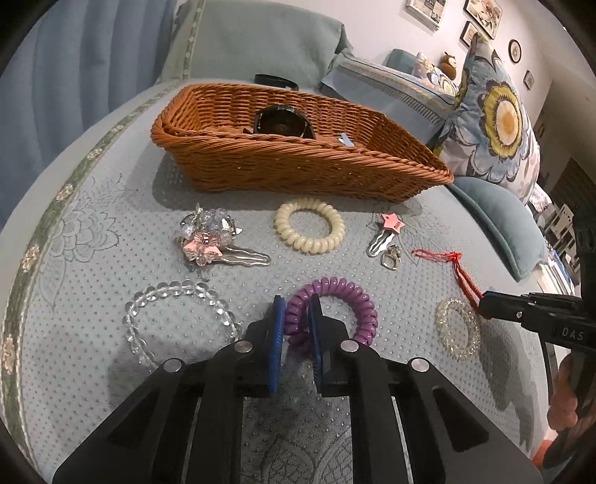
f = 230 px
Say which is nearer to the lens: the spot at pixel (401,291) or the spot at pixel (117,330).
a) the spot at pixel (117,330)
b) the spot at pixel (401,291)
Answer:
a
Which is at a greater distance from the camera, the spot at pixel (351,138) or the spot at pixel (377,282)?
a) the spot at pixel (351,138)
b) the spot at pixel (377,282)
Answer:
a
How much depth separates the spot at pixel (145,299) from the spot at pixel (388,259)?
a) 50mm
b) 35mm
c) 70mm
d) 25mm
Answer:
c
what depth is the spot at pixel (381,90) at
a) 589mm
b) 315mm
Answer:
a
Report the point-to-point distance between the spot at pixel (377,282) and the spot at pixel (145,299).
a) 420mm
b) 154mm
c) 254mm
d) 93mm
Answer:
b
